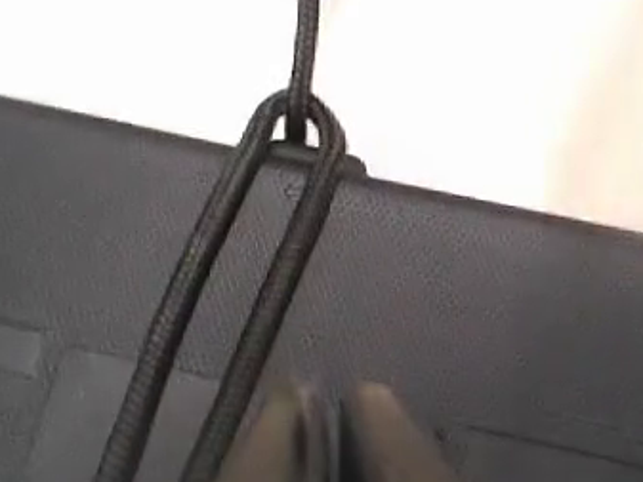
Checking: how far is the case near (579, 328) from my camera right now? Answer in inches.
approximately 9.3 inches

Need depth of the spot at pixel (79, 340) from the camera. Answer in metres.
approximately 0.232 metres

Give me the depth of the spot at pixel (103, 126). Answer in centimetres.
approximately 24.8 centimetres

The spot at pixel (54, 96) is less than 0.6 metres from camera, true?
yes

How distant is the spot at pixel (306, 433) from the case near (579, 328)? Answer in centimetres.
approximately 15.3 centimetres

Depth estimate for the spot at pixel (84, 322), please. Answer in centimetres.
approximately 23.3 centimetres

